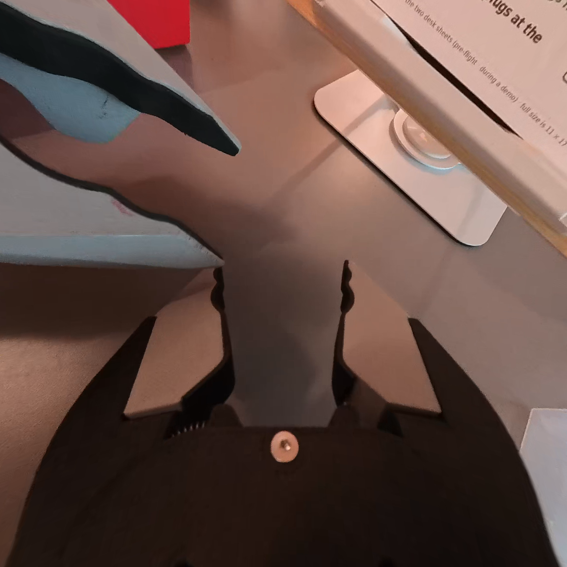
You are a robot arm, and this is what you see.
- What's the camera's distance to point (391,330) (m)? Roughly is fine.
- 0.08 m
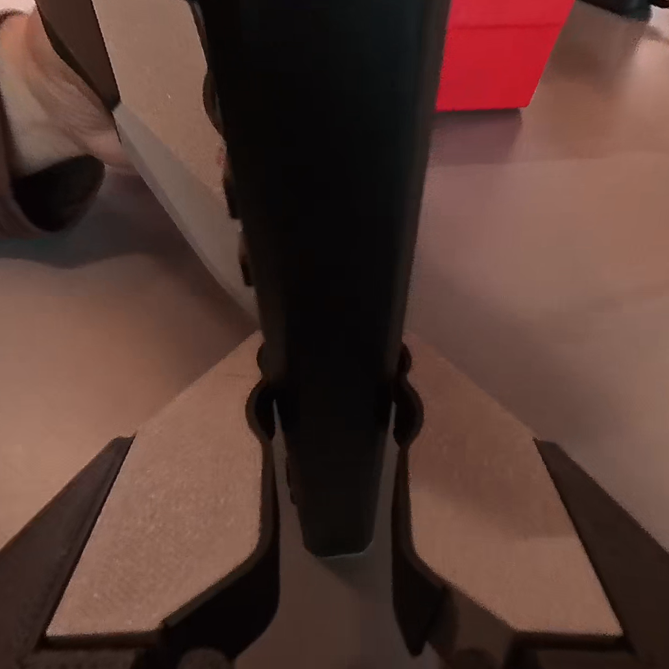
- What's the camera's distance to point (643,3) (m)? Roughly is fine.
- 0.45 m
